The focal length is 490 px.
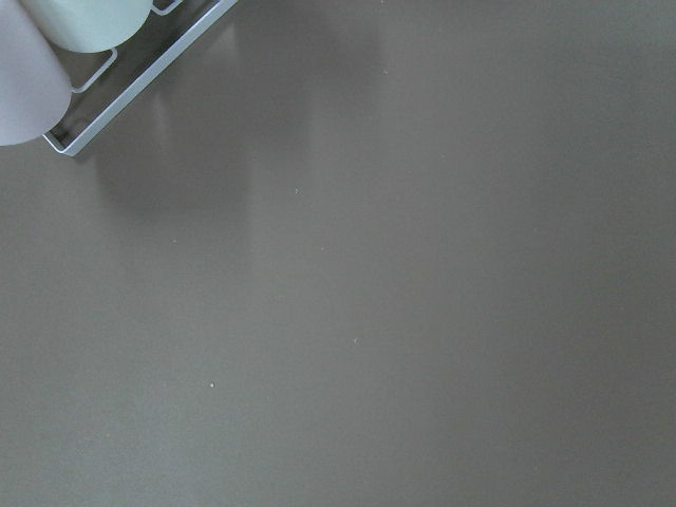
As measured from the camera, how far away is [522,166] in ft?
1.071

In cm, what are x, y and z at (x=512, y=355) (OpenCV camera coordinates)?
(11.7, 6.6, 32.9)

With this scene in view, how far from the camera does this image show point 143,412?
32.4cm

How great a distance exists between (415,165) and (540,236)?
0.096 meters

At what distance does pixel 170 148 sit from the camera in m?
0.327

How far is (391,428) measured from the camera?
12.79 inches

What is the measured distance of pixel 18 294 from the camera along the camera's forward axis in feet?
1.082

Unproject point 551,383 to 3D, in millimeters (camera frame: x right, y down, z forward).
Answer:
(143, 85, 329)

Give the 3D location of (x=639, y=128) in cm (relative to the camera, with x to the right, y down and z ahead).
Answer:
(19.9, -8.5, 32.4)

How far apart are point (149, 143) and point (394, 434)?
0.253 metres

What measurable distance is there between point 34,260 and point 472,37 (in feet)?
1.074

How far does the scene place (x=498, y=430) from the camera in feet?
1.077

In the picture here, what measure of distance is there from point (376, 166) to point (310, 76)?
7.4cm

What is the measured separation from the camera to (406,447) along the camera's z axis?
32.3 centimetres

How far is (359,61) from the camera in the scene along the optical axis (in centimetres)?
32.6

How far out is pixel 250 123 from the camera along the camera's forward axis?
326 millimetres

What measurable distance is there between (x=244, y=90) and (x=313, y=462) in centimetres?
24.9

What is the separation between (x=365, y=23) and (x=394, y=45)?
24mm
